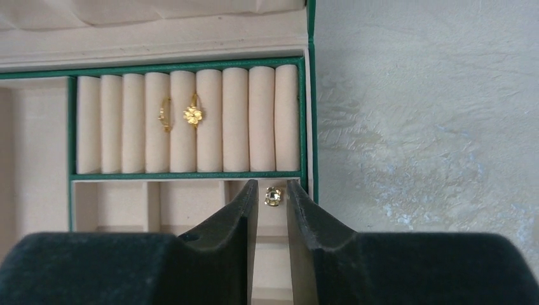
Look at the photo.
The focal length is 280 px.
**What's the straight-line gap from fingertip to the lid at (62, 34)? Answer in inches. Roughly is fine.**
roughly 6 inches

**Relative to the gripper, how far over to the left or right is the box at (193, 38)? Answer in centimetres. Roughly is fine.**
Roughly 5 centimetres to the left.

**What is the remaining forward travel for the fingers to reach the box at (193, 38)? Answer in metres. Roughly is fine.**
0.08 metres more.

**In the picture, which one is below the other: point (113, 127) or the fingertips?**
The fingertips appear below point (113, 127) in the picture.

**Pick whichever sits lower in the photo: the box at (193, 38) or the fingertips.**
The fingertips are lower in the photo.

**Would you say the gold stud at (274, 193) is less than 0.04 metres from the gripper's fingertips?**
yes

